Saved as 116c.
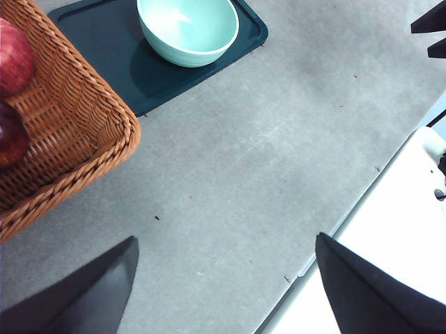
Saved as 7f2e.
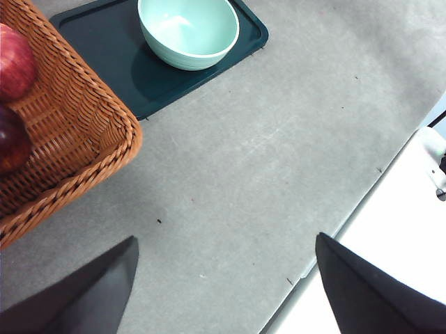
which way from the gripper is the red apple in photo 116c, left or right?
left
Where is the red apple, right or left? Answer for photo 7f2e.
left
